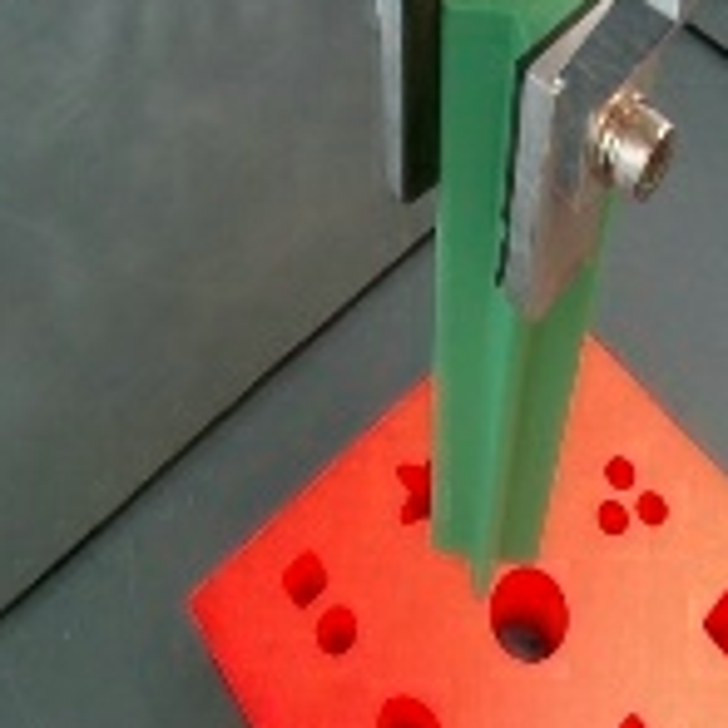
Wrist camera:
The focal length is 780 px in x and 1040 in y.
### what is distance of pixel (522,131) to the camera
Spell it out.
Five inches.

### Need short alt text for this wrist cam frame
Gripper holding green peg over red board

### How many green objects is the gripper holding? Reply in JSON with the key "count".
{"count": 1}

### Are the camera and pixel (66,463) less than 13 inches apart?
No.

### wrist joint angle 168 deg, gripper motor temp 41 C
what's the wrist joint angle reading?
The wrist joint angle reads 168 deg.

### Of pixel (240,359) and pixel (542,656), which is a longer way from the camera?
Pixel (240,359).

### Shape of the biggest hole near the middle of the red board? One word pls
Round

### How much farther into the scene does pixel (666,294) lie than the red block near (567,671)? Spell it out.
Six inches.

